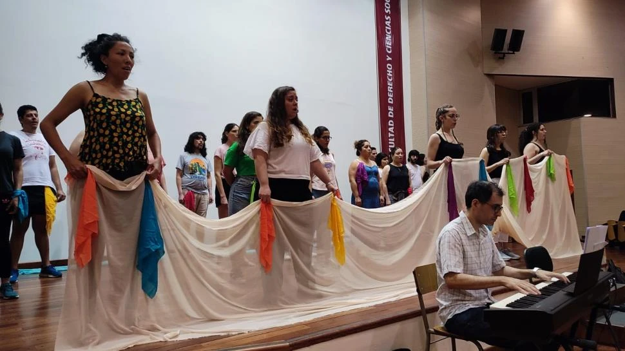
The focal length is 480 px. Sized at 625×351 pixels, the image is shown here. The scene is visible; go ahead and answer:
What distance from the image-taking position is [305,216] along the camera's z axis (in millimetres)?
2996

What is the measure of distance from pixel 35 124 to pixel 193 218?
2326 millimetres

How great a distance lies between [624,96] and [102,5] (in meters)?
9.67

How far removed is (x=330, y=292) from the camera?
122 inches

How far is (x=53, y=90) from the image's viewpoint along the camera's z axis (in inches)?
202

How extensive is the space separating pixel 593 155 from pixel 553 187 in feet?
17.0

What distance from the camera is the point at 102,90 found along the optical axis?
92.6 inches

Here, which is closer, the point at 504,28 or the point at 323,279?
the point at 323,279

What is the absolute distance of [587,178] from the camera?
9336 millimetres

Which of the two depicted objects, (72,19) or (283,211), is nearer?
(283,211)

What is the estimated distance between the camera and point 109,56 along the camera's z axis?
94.3 inches

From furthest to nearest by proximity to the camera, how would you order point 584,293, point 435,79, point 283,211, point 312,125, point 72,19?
point 435,79, point 312,125, point 72,19, point 283,211, point 584,293

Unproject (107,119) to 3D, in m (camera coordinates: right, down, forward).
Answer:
(-0.98, -0.27, 2.30)

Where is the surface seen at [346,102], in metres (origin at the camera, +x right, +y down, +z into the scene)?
(0.52, -1.12, 7.39)

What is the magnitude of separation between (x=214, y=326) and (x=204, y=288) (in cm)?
22

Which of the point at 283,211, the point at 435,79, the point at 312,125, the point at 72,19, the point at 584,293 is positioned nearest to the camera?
the point at 584,293

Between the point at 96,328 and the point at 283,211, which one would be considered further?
the point at 283,211

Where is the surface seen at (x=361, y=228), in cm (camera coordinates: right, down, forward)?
(35, 37, 337)

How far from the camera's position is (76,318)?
7.16 feet

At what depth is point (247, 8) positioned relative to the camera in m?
6.52

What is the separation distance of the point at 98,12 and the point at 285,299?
4.22 metres

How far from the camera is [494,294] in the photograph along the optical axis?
331 centimetres

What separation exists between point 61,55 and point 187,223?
11.9 ft
